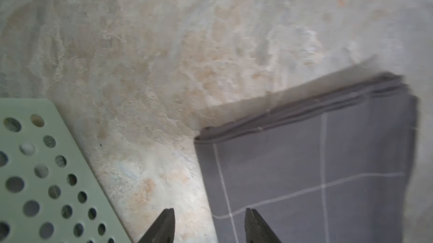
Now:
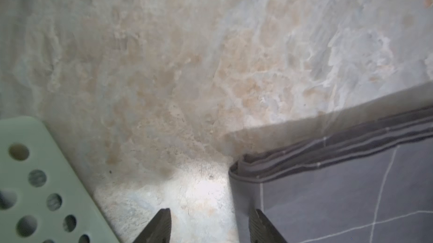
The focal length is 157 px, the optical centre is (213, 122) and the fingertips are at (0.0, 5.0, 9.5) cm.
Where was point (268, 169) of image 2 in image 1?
[221, 134]
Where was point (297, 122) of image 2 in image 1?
[249, 100]
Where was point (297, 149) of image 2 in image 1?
[245, 119]
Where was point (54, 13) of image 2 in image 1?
[59, 23]
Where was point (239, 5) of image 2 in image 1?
[194, 11]
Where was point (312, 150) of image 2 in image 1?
[258, 119]
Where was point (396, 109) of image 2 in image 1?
[331, 88]
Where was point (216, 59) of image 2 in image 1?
[179, 52]
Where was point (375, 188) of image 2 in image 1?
[319, 154]
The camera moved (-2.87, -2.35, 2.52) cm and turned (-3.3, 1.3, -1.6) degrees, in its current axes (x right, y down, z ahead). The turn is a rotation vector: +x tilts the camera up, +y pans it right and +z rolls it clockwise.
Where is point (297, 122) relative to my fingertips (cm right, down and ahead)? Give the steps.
Same point in image 1: (249, 100)
Lens distortion: small
Without the rotation = (249, 100) rotated by (3.3, -1.3, 1.6) degrees = (246, 92)
Shift in x = 246 - 297 = -51 px
Pixels from centre = 246 - 213 = 33 px
Depth = (focal length * move right - pixels from centre * move ahead) / shift = (157 * (-2.87) - 33 * 2.52) / (-51) = (-450.59 - 83.16) / (-51) = -533.75 / (-51) = 10.5 cm
Right of the camera = (x - centre x) * depth / focal length = (297 - 213) * 10.5 / 157 = 5.6 cm
Down from the camera = (y - centre y) * depth / focal length = (122 - 122) * 10.5 / 157 = 0.0 cm
Offset = (right, down, depth) - fingertips = (5.6, 0.0, 10.5) - (0.0, 5.0, 9.5) = (5.6, -5.0, 1.0) cm
Would the fingertips close on that exact spot? no
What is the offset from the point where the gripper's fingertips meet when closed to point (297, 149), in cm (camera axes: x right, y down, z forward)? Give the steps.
Same point in image 1: (245, 119)
Lens distortion: small
Without the rotation = (245, 119) rotated by (3.3, -1.3, 1.6) degrees = (242, 111)
Shift in x = 242 - 297 = -55 px
Pixels from centre = 242 - 213 = 29 px
Depth = (focal length * move right - pixels from centre * move ahead) / shift = (157 * (-2.87) - 29 * 2.52) / (-55) = (-450.59 - 73.08) / (-55) = -523.67 / (-55) = 9.5 cm
Right of the camera = (x - centre x) * depth / focal length = (297 - 213) * 9.5 / 157 = 5.1 cm
Down from the camera = (y - centre y) * depth / focal length = (149 - 122) * 9.5 / 157 = 1.6 cm
Offset = (right, down, depth) - fingertips = (5.1, 1.6, 9.5) - (0.0, 5.0, 9.5) = (5.1, -3.4, 0.0) cm
Would the fingertips close on that exact spot? no
